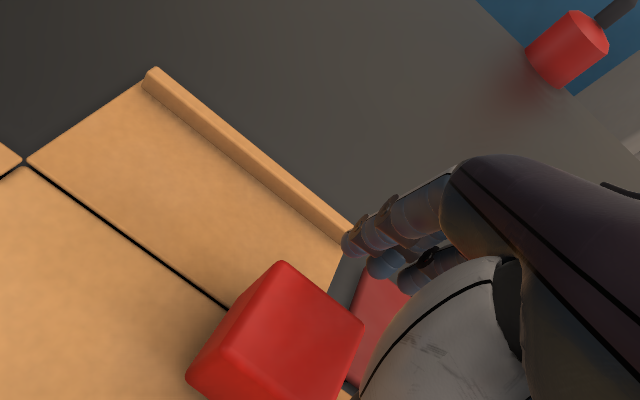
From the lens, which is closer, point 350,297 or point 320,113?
point 350,297

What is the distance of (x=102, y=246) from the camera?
209mm

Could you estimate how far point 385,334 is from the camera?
0.086 m

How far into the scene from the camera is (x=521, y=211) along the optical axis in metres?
0.081

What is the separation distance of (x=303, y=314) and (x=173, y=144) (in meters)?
0.130

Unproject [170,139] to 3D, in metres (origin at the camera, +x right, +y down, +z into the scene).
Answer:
(-0.084, -0.034, 0.260)

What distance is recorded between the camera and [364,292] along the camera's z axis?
0.288m

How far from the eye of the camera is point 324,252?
28.3 centimetres

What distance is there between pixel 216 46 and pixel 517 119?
0.455 m

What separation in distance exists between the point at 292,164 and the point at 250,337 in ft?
0.559

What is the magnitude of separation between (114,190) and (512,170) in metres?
0.190

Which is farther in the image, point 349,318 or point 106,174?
point 106,174

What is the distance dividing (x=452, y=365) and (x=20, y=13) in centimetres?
29.6

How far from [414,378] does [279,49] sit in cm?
35.3

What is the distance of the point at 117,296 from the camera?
0.661 feet

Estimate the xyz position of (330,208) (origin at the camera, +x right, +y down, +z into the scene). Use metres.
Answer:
(0.006, 0.005, 0.285)

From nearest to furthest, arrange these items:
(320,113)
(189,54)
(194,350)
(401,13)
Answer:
(194,350) < (189,54) < (320,113) < (401,13)

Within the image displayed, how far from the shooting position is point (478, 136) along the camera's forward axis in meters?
0.531

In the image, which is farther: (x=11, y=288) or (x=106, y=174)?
(x=106, y=174)

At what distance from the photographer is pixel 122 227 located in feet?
0.712

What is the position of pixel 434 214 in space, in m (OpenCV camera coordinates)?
(0.032, 0.004, 0.128)

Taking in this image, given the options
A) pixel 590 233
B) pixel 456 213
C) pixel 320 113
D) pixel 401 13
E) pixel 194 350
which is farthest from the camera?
pixel 401 13

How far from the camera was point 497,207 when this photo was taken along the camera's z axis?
0.088 meters
